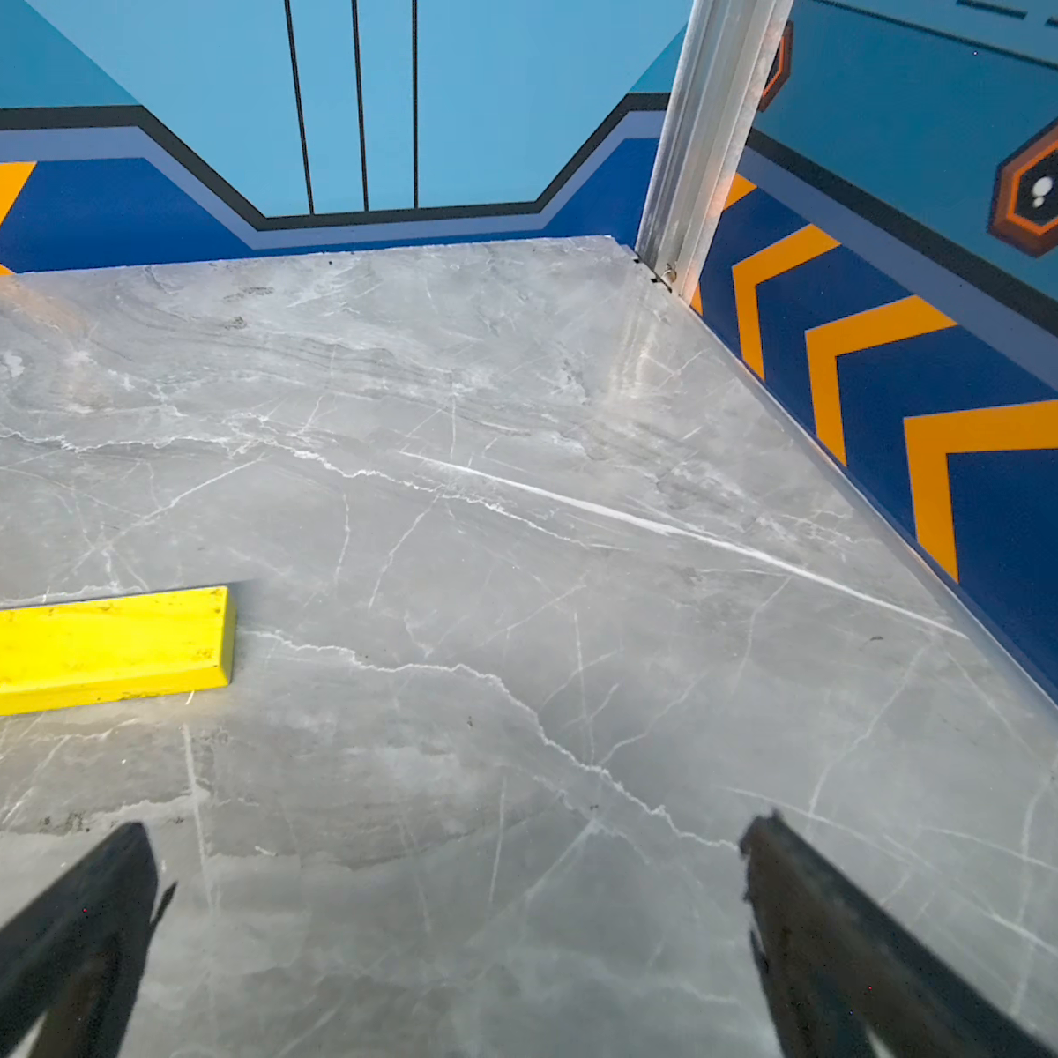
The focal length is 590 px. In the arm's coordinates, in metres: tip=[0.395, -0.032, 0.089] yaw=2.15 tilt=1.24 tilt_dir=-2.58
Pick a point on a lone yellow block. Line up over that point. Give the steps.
Lone yellow block: at (74, 656)
Going straight down, the gripper lands at: (444, 963)
Offset right in the picture ≈ -0.119 m
Offset up in the picture ≈ 0.071 m
Picture right, in the arm's axes = (cos(yaw), sin(yaw)) = (cos(2.15), sin(2.15)) = (-0.547, 0.837)
Picture up, in the arm's axes = (-sin(yaw), cos(yaw)) = (-0.837, -0.547)
Move = offset right × picture right + offset up × picture up = -0.119 × (-0.547, 0.837) + 0.071 × (-0.837, -0.547) = (0.006, -0.138) m
Target = tip + move = (0.395, -0.032) + (0.006, -0.138) = (0.401, -0.170) m
Length of the move = √(0.006² + (-0.138)²) = 0.138 m
Lined up before the move (within 0.02 m)? 0.138 ≥ 0.02, so no
